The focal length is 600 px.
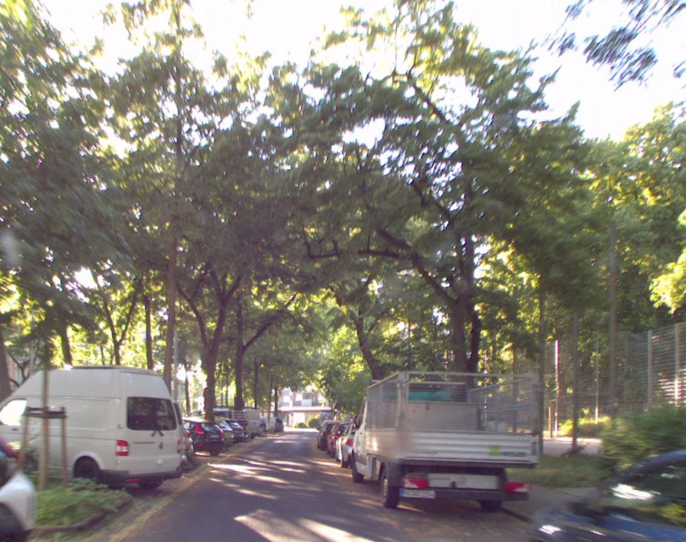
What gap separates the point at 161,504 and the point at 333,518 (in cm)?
317

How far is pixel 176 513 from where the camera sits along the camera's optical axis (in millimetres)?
8908

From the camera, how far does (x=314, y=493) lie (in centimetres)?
1172

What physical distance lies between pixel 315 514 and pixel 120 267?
4.95m

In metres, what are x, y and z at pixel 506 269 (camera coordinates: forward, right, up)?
(22.81, 5.48, -0.09)

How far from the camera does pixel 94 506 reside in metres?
7.76

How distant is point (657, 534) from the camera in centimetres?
332

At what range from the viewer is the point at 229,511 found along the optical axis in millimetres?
8966

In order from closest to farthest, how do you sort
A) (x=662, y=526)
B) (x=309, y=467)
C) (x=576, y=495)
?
(x=662, y=526) < (x=576, y=495) < (x=309, y=467)

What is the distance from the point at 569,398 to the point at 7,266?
1658cm

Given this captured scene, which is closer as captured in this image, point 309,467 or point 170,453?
point 170,453

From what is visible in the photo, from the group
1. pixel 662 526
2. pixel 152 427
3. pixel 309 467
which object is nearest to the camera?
pixel 662 526

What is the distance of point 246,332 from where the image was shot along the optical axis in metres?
40.2

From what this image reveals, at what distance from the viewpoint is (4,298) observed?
9.30 meters

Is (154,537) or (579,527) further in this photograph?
(154,537)

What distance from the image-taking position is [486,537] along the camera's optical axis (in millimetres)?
7802

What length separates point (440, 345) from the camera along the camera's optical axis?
945 inches

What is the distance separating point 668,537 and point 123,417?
9284 mm

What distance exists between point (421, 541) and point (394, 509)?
2.54 m

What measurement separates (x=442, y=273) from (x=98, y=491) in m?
14.3

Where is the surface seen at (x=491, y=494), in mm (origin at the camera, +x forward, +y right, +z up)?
(9208, 2239, -3364)

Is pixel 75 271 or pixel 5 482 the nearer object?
pixel 5 482

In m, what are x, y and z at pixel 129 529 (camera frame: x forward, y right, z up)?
(7.29, -2.85, -3.34)
